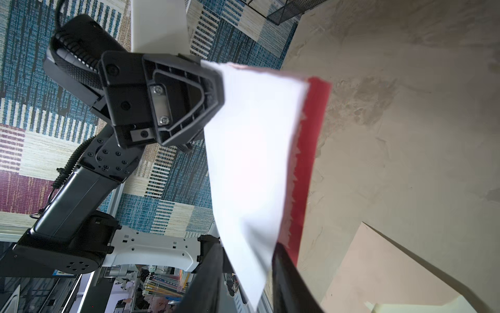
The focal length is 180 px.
Which way should a wrist camera swing, left or right, to re-center its view from the letter at (x=251, y=162) to the peach-tan envelope at (x=379, y=265)?
=> Right.
Which side of the peach-tan envelope at (x=379, y=265) is the letter at (x=251, y=162) not on, left or right?
=> Right.
If the gripper always grabs whichever remaining object is closest to the camera, would it grab the letter at (x=251, y=162) later than the peach-tan envelope at (x=379, y=265)?
=> No.
